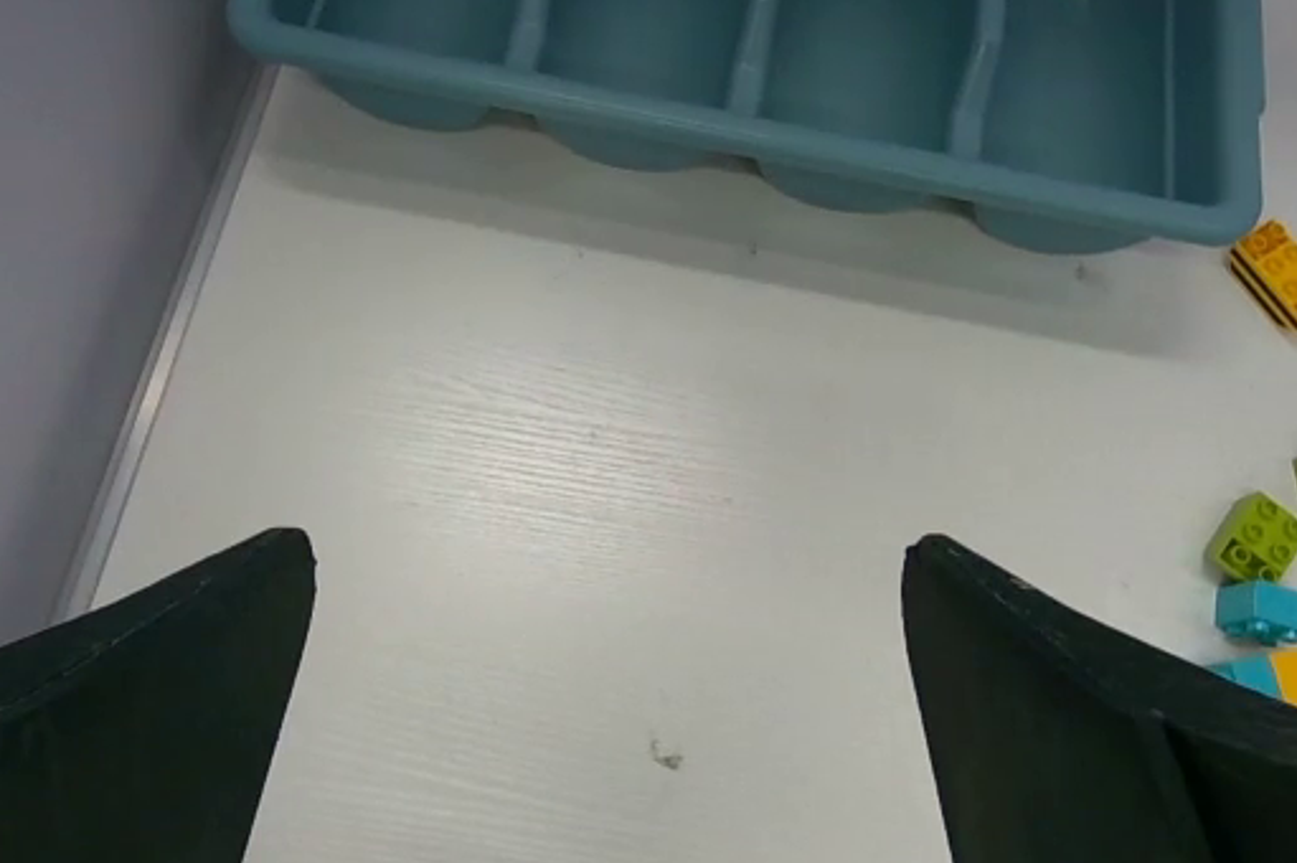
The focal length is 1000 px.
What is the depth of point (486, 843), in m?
0.448
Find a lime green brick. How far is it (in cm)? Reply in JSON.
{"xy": [1260, 539], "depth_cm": 49.3}
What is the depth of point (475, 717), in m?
0.465
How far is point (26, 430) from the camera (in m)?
0.453
